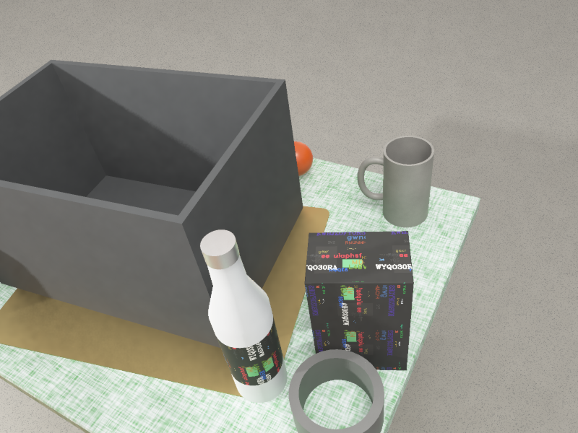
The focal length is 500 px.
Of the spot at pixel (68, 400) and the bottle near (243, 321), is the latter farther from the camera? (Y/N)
N.
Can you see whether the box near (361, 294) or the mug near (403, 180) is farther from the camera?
The mug.
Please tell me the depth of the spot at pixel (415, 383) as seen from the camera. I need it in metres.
Around 1.257m.
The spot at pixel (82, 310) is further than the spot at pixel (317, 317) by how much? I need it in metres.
Around 0.175m.
